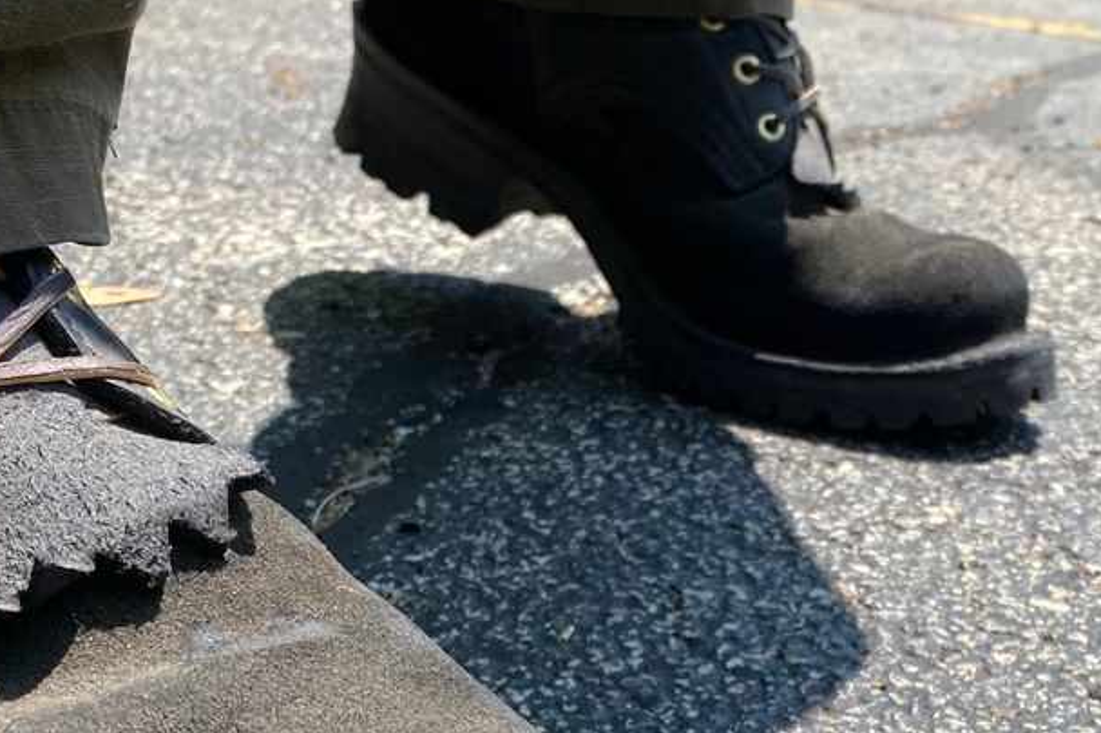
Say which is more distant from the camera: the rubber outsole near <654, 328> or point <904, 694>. the rubber outsole near <654, 328>
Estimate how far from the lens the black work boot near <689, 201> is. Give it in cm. 85.1 cm
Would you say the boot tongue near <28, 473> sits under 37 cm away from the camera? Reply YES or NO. NO
